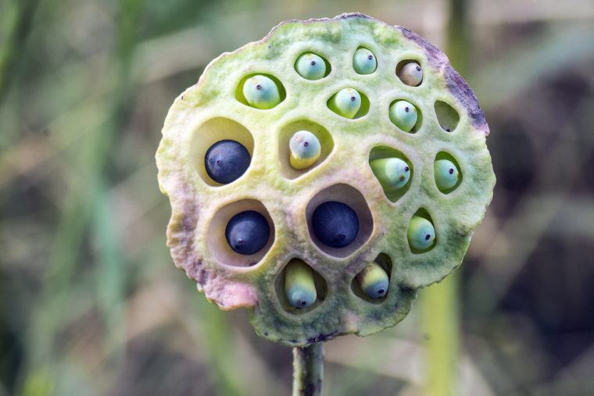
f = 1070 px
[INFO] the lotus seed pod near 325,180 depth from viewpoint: 28.1cm
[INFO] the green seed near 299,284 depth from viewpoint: 28.1cm
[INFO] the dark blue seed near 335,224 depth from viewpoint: 28.3cm
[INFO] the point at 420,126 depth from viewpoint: 29.4cm
